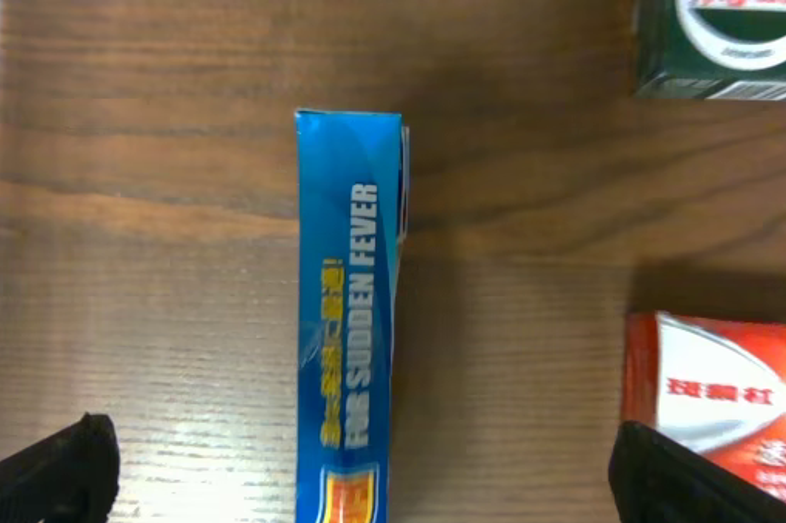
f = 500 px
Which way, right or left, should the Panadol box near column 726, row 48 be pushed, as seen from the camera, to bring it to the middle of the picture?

left

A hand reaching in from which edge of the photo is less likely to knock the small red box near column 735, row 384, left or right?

left

